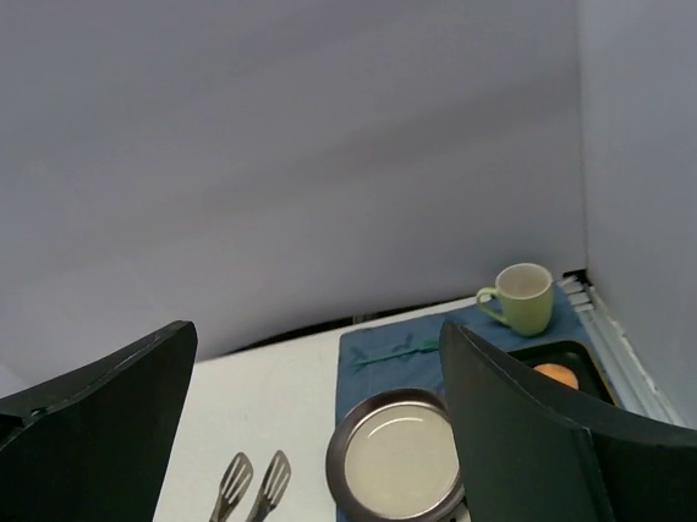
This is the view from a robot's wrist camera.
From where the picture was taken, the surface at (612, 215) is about 690 mm away.
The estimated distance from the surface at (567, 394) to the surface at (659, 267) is 609 mm.
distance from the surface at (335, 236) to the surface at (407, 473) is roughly 400 mm
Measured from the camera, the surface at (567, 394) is 92 mm away.
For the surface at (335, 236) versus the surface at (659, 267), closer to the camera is the surface at (659, 267).
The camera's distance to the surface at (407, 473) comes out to 665 mm.
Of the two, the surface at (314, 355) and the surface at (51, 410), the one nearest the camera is the surface at (51, 410).
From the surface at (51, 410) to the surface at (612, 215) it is 752 mm.
